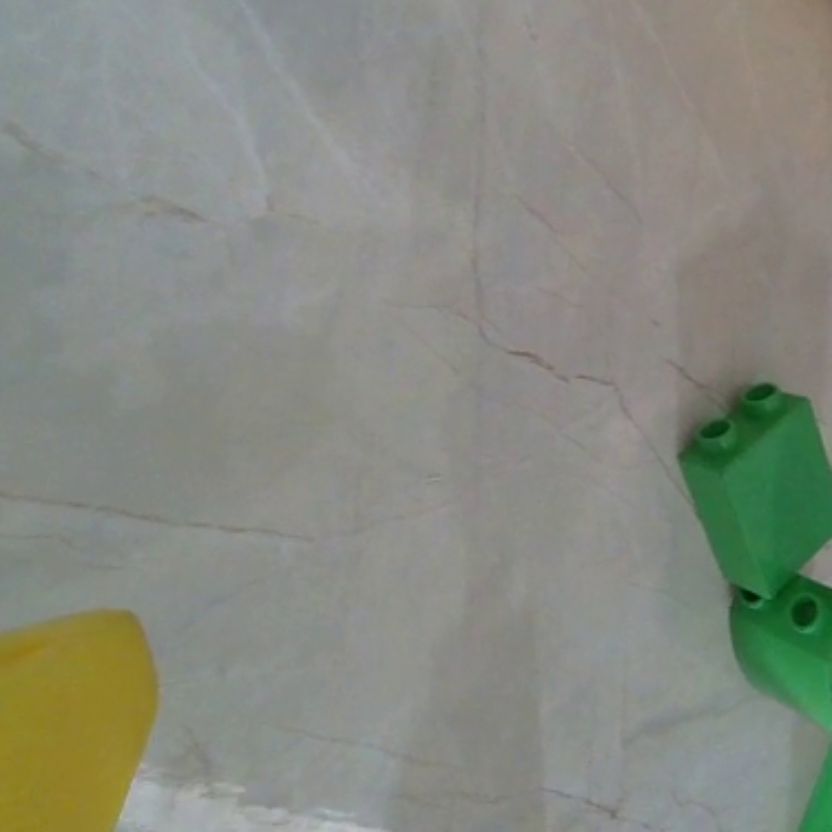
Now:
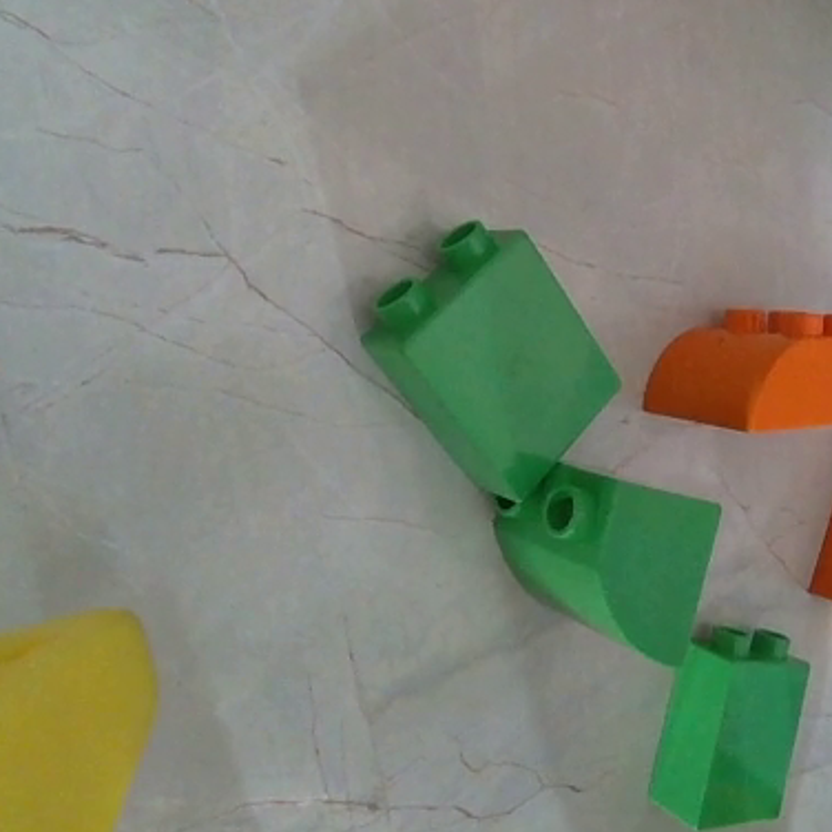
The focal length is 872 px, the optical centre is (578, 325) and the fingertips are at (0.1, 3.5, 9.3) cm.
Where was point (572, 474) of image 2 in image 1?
[808, 584]
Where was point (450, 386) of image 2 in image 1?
[743, 505]
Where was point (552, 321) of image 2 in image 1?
[812, 468]
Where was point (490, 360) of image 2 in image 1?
[772, 491]
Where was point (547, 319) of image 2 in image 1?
[810, 466]
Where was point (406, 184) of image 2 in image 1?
[725, 349]
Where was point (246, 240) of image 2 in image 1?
[627, 376]
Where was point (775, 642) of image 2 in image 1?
out of view
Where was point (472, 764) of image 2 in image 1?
[679, 798]
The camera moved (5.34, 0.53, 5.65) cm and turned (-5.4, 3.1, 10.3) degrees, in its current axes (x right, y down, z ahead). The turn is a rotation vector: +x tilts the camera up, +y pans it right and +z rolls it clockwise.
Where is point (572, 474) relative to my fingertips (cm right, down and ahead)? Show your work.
Same point in image 1: (808, 584)
Lens distortion: small
Corrected for the turn = (808, 584) rotated by (5.4, -3.1, -10.3) degrees = (788, 455)
Shift in x = 788 − 572 = 216 px
Pixels from centre = 788 − 578 = 210 px
Depth = (focal length × move right − pixels from centre × move ahead) / shift = (872 × 5.34 − 210 × 5.65) / 216 = (4656.48 − 1186.5) / 216 = 3469.98 / 216 = 16.1 cm
Right of the camera = (x − centre x) × depth / focal length = (572 − 578) × 16.1 / 872 = -0.1 cm
Down from the camera = (y − centre y) × depth / focal length = (474 − 325) × 16.1 / 872 = 2.8 cm
From the fingertips = (right, down, depth) − fingertips = (-0.1, 2.8, 16.1) − (0.1, 3.5, 9.3) = (-0.2, -0.7, 6.8) cm
If I closed now, would that point be between the fingertips? no
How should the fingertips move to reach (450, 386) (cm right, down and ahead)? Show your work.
Same point in image 1: (743, 505)
Lens distortion: small
Corrected for the turn = (743, 505) rotated by (5.4, -3.1, -10.3) degrees = (714, 393)
Shift in x = 714 − 450 = 264 px
Pixels from centre = 714 − 578 = 136 px
Depth = (focal length × move right − pixels from centre × move ahead) / shift = (872 × 5.34 − 136 × 5.65) / 264 = (4656.48 − 768.4) / 264 = 3888.08 / 264 = 14.7 cm
Right of the camera = (x − centre x) × depth / focal length = (450 − 578) × 14.7 / 872 = -2.2 cm
Down from the camera = (y − centre y) × depth / focal length = (386 − 325) × 14.7 / 872 = 1.0 cm
From the fingertips = (right, down, depth) − fingertips = (-2.2, 1.0, 14.7) − (0.1, 3.5, 9.3) = (-2.3, -2.5, 5.4) cm
If I closed now, would that point be between the fingertips? no
